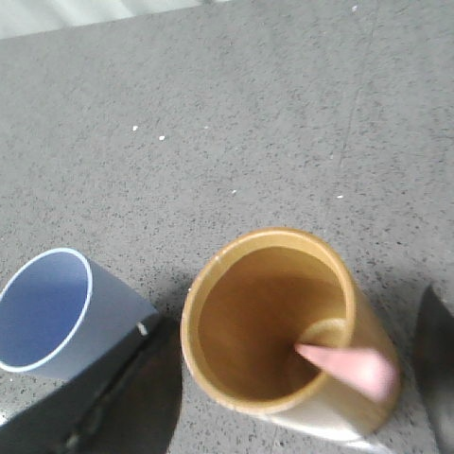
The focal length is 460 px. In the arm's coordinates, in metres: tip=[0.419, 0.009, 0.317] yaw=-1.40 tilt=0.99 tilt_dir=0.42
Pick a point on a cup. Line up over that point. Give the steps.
Cup: at (275, 290)
Going straight down, the gripper lands at: (418, 450)
Error right in the image ≈ -0.055 m
Error up in the image ≈ 0.072 m
Image right, in the arm's axes = (cos(yaw), sin(yaw)) = (cos(-1.40), sin(-1.40)) = (0.170, -0.985)
Image up, in the arm's axes = (-sin(yaw), cos(yaw)) = (0.985, 0.170)
Move = error right × image right + error up × image up = -0.055 × (0.170, -0.985) + 0.072 × (0.985, 0.170) = (0.062, 0.066) m
Goal = tip + move = (0.419, 0.009) + (0.062, 0.066) = (0.481, 0.075) m
Length of the move = √(0.062² + 0.066²) = 0.091 m
Lined up to begin with (within 0.02 m)? 0.091 ≥ 0.02, so no
